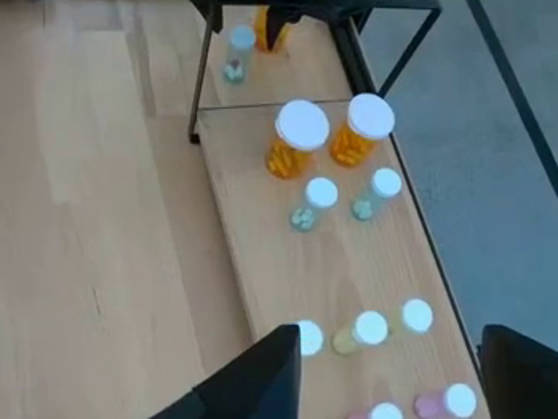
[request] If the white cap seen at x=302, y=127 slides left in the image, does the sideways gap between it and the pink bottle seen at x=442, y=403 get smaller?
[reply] no
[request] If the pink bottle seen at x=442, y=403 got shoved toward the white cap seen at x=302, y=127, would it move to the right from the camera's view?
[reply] no
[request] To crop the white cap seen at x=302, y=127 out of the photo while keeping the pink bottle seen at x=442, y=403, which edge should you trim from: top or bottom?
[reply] top
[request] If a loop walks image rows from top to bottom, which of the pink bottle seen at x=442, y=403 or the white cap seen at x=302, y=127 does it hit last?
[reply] the pink bottle
